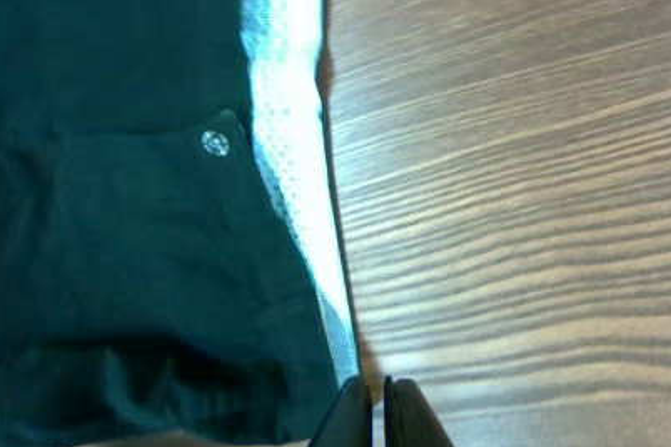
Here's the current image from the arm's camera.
distance from fingertips to the dark cloth at pixel 90,311 (mm) = 333
